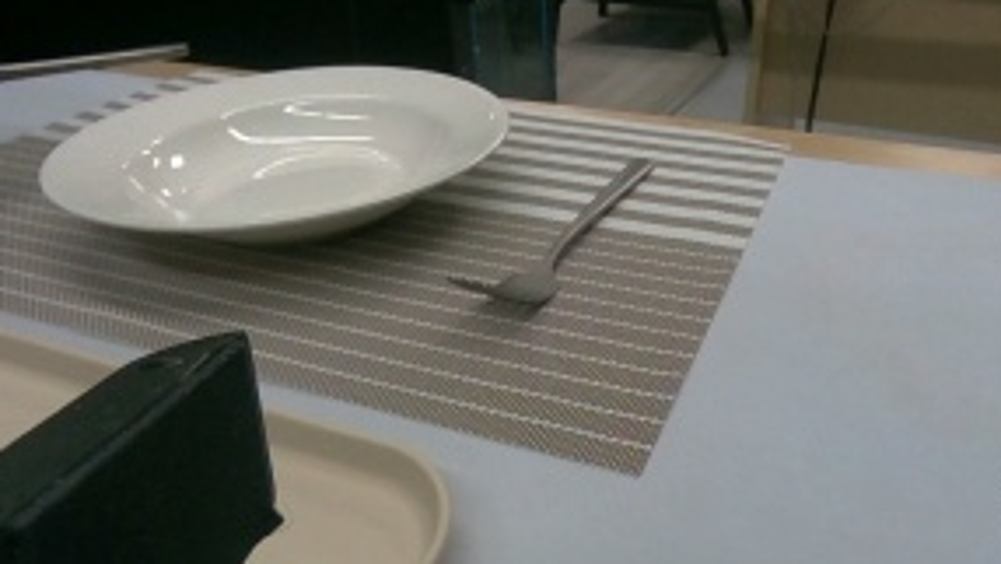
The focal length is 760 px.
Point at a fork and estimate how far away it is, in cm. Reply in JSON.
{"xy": [530, 289], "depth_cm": 31.3}
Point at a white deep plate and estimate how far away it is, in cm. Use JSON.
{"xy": [264, 155], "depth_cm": 41.5}
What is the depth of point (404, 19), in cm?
147.1
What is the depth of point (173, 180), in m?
0.378
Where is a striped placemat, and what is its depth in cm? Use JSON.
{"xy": [554, 380], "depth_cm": 26.6}
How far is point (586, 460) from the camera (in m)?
0.233
